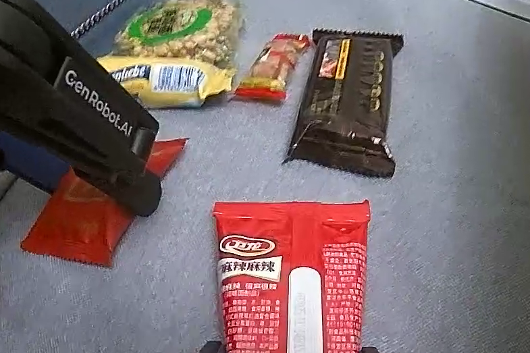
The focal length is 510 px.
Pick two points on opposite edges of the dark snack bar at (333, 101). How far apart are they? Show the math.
Physical size ≈ 4.5 cm
Endpoints: (302, 99), (389, 105)
Size in the image = √((389 - 302)² + (105 - 99)²) = 87 px
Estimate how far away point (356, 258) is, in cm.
17.7
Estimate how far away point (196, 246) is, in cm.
21.5
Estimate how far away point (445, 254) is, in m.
0.203
